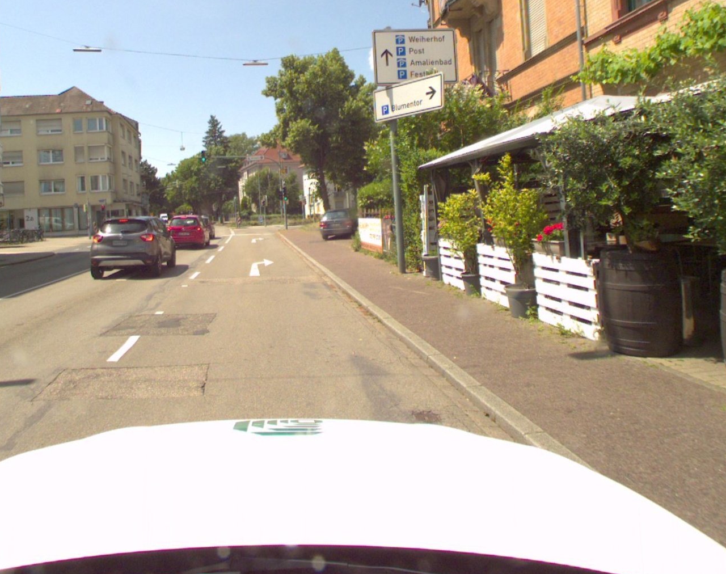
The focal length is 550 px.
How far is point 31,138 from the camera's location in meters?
47.7

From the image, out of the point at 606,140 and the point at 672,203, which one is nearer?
the point at 672,203

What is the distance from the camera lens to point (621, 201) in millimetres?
5334

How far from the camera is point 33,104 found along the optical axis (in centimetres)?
5143

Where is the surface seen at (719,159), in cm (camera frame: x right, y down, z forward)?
(214, -80, 374)

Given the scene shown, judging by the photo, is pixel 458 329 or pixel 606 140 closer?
pixel 606 140

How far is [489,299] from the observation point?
342 inches

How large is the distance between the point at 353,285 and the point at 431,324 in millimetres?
4251

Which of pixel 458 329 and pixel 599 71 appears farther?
pixel 599 71

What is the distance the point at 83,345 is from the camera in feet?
20.7

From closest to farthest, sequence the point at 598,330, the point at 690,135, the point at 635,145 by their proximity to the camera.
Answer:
the point at 690,135 → the point at 635,145 → the point at 598,330

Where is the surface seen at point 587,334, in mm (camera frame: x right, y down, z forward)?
(2223, 434, 6244)

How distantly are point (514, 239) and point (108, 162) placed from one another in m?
51.7

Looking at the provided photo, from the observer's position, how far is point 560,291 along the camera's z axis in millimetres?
6662

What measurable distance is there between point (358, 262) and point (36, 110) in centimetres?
5197

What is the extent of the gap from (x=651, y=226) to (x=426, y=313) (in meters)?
3.28

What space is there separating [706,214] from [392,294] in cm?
608

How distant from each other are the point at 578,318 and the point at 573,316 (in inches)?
3.9

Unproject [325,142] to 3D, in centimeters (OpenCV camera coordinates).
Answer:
(-269, -959, 3635)

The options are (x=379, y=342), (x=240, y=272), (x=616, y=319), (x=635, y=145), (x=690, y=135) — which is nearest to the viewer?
(x=690, y=135)

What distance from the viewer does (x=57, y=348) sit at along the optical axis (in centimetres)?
622

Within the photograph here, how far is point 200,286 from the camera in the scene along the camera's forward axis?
38.3 ft

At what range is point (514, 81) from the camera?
49.3ft
